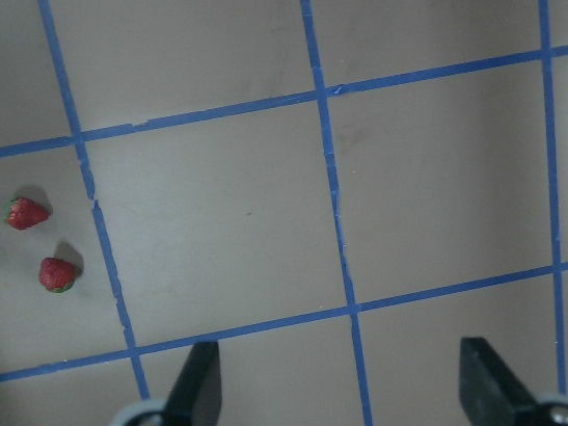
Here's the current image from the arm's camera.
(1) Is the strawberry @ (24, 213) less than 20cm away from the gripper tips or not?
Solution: No
